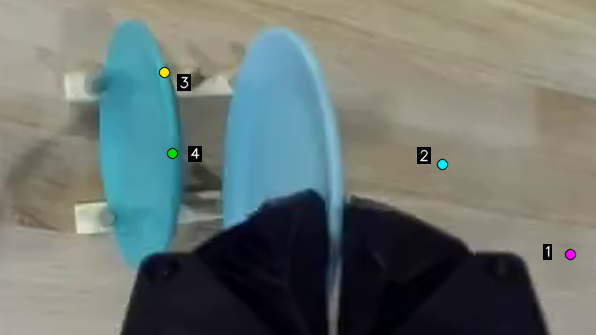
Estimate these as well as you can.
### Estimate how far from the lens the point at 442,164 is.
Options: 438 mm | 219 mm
438 mm

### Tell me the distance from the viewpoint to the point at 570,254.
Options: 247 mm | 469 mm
469 mm

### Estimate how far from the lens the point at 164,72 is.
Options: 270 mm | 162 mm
270 mm

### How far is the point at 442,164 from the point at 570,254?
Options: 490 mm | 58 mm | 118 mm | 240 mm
118 mm

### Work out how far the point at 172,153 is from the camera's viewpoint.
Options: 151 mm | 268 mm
268 mm

